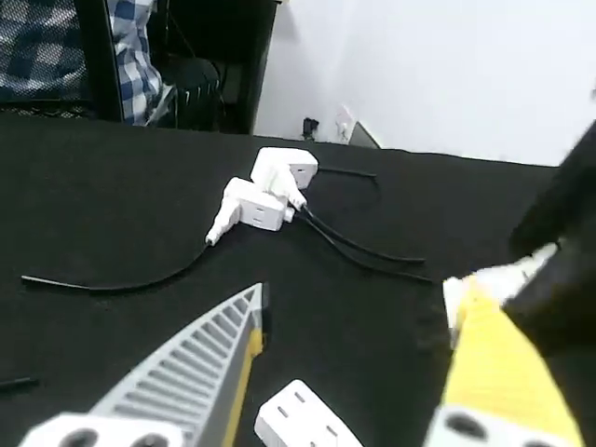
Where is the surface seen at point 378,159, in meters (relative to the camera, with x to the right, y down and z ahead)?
(0.082, -0.057, 0.391)

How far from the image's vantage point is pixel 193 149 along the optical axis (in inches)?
13.49

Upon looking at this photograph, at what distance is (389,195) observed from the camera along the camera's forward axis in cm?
34.8

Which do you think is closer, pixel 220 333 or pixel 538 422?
pixel 538 422

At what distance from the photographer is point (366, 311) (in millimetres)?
265

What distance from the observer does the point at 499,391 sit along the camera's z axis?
85 mm

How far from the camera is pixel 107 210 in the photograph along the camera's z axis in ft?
0.89

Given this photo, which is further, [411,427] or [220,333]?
[411,427]

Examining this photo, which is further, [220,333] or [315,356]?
[315,356]

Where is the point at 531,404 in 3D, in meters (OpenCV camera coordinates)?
(0.046, 0.035, 0.081)

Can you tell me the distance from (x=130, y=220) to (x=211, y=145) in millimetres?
110

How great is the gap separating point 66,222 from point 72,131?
100mm

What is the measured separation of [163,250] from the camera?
258 mm

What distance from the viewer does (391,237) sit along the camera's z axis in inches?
12.32

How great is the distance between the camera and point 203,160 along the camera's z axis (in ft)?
1.10

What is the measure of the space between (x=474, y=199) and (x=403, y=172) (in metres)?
0.07

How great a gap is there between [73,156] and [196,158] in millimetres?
86
